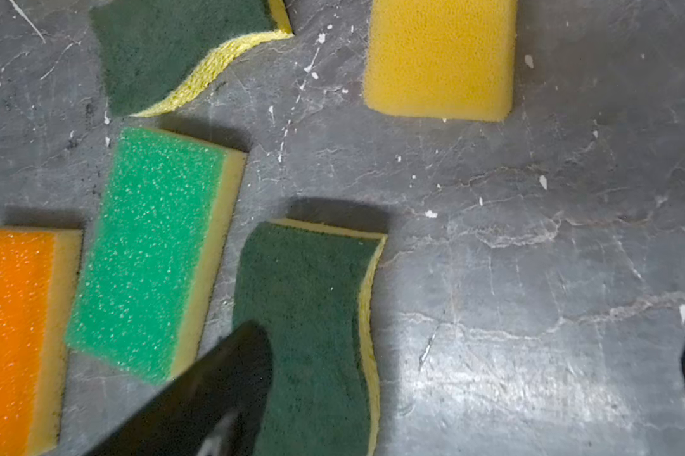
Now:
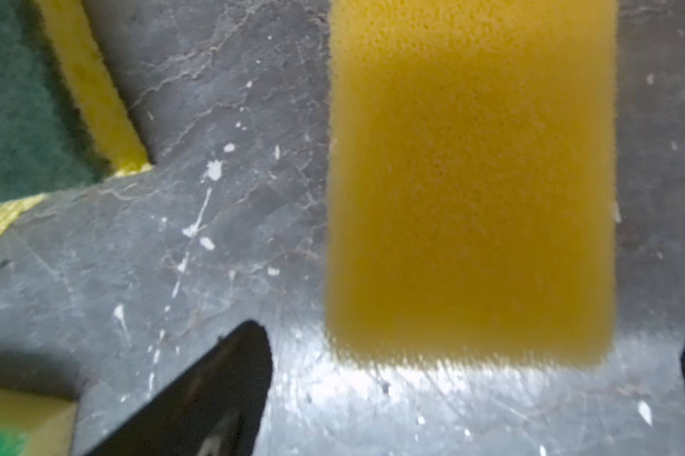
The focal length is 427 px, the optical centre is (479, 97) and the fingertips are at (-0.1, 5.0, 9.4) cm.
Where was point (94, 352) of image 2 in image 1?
[257, 129]
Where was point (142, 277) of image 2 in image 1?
[283, 91]
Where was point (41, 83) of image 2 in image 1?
out of view
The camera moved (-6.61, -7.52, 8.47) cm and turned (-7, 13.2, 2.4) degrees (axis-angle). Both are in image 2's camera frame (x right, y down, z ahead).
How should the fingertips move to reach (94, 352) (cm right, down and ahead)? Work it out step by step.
Same point in image 1: (257, 129)
Lens distortion: small
Corrected for the turn = (257, 129) rotated by (7, -13.2, -2.4) degrees = (114, 91)
Parallax in y = 91 - 352 = -261 px
Pixels from centre = 91 - 97 = -6 px
Depth = (focal length · move down - pixels from centre · move ahead) / parallax = (427 · (-7.52) - (-6) · 8.47) / (-261) = (-3211.04 - (-50.82)) / (-261) = -3160.22 / (-261) = 12.1 cm
Right of the camera ≈ -10.9 cm
Down from the camera ≈ 6.8 cm
Offset = (right, down, depth) - fingertips = (-10.9, 6.8, 12.1) - (-0.1, 5.0, 9.4) = (-10.8, 1.8, 2.7) cm
Is that point where the fingertips would close? no
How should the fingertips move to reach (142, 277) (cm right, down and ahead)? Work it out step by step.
Same point in image 1: (283, 91)
Lens distortion: small
Corrected for the turn = (283, 91) rotated by (7, -13.2, -2.4) degrees = (143, 45)
Parallax in y = 45 - 277 = -232 px
Pixels from centre = 45 - 97 = -52 px
Depth = (focal length · move down - pixels from centre · move ahead) / parallax = (427 · (-7.52) - (-52) · 8.47) / (-232) = (-3211.04 - (-440.44)) / (-232) = -2770.6 / (-232) = 11.9 cm
Right of the camera ≈ -9.4 cm
Down from the camera ≈ 4.7 cm
Offset = (right, down, depth) - fingertips = (-9.4, 4.7, 11.9) - (-0.1, 5.0, 9.4) = (-9.3, -0.3, 2.5) cm
Is that point where the fingertips would close? no
